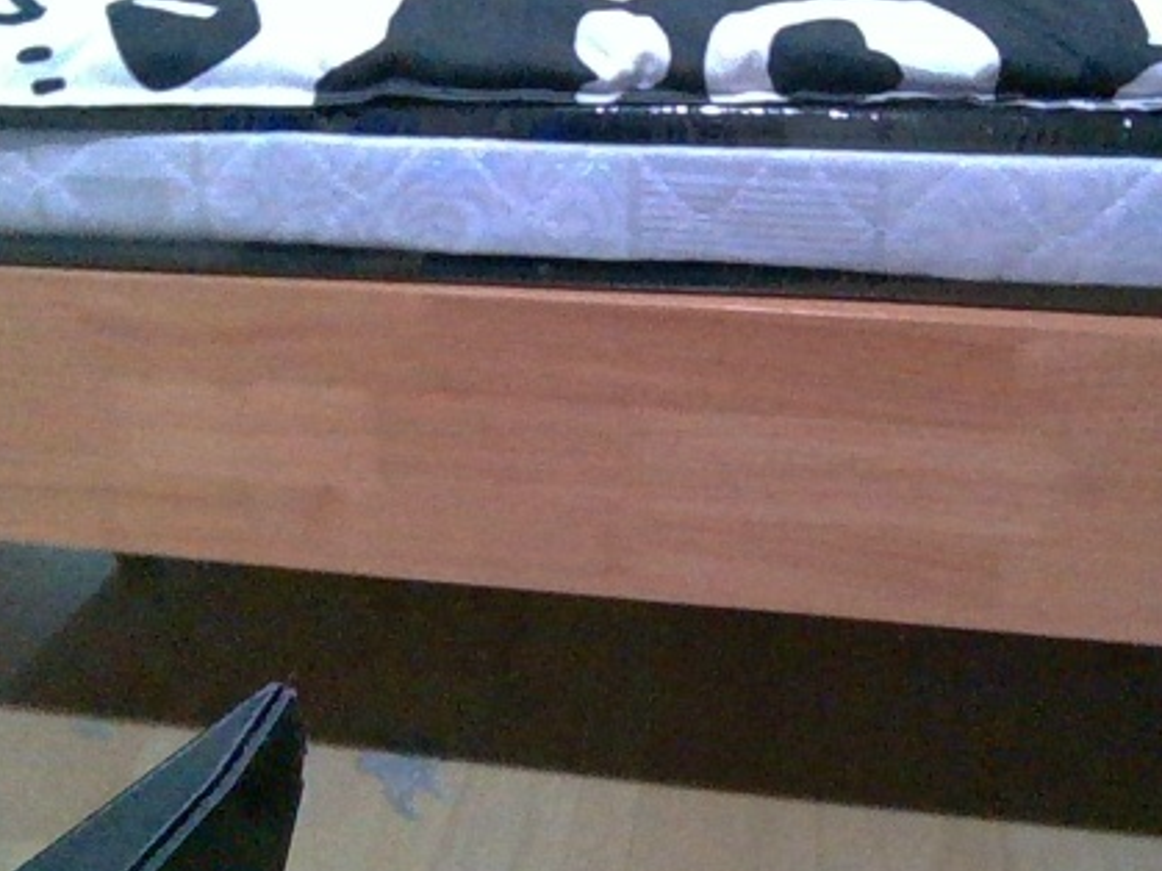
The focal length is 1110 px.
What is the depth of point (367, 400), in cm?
55.1
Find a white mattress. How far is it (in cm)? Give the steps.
Location: (938, 214)
Edges: (674, 258), (679, 147)
Size in pixels = √((679 − 674)² + (258 − 147)²) = 111 px
Physical size ≈ 4.9 cm
Depth = focal length × physical size ÷ size in pixels = 1110 × 4.9 ÷ 111 = 49.0 cm
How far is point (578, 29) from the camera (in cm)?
50.9
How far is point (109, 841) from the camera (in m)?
0.077
